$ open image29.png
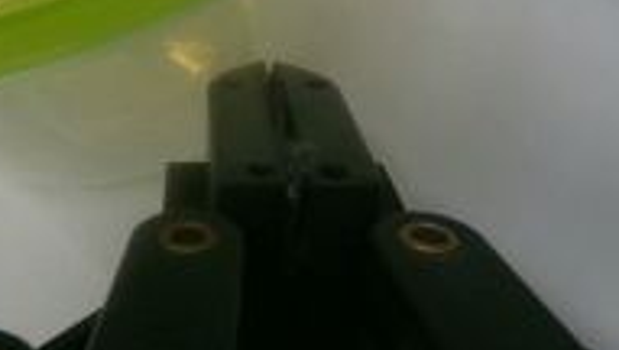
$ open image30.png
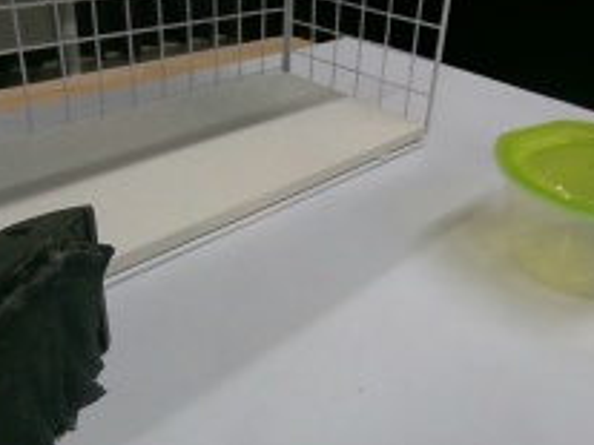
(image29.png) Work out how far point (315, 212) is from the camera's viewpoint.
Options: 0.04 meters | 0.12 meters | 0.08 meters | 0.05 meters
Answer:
0.08 meters
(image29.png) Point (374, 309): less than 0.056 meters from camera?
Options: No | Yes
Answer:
No
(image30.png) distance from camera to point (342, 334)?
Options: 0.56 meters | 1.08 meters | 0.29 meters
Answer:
0.29 meters
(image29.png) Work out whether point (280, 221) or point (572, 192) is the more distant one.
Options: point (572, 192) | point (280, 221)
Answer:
point (572, 192)
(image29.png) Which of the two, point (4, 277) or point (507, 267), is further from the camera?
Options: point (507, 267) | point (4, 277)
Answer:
point (4, 277)
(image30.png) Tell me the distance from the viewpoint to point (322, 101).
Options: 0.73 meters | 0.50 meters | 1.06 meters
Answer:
0.50 meters
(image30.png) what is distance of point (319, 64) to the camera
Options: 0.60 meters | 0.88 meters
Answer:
0.60 meters
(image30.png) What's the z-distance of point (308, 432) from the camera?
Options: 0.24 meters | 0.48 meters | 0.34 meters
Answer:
0.24 meters
